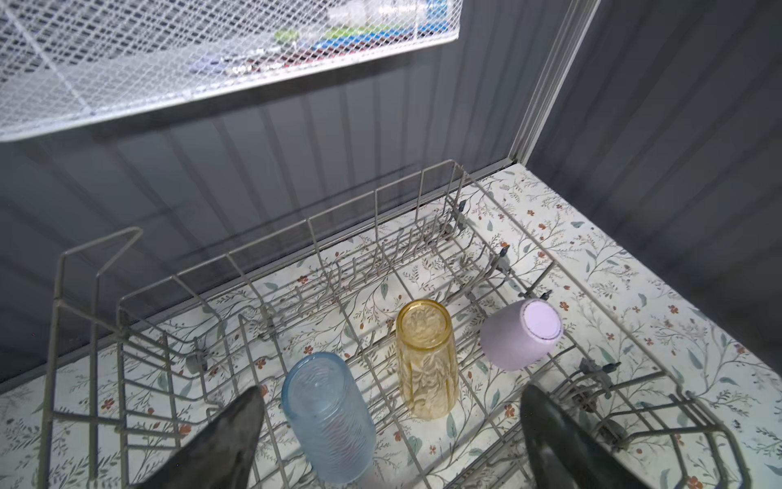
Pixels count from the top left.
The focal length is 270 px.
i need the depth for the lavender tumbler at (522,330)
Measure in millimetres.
roughly 323 mm
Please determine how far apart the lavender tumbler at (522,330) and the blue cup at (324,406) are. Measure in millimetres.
roughly 233 mm
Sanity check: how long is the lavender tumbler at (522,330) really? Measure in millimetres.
roughly 115 mm
